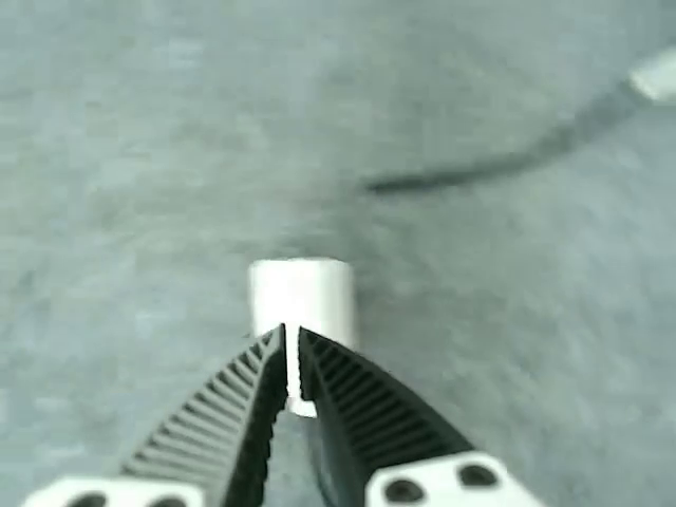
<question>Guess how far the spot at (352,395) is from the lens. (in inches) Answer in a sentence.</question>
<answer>The distance from the camera to the spot at (352,395) is 3.9 inches.</answer>
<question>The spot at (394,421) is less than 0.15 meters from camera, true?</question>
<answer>yes</answer>
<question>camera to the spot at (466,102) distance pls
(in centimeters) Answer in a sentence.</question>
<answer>Along the camera's viewing axis, the spot at (466,102) is 20.7 centimeters out.</answer>
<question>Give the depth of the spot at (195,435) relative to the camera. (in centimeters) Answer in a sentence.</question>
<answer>The camera is separated from the spot at (195,435) by 8.6 centimeters.</answer>
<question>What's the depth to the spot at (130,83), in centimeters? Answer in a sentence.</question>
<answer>Along the camera's viewing axis, the spot at (130,83) is 19.5 centimeters out.</answer>
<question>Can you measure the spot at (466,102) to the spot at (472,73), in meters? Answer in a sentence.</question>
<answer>The vector from the spot at (466,102) to the spot at (472,73) has a length of 0.014 meters.</answer>
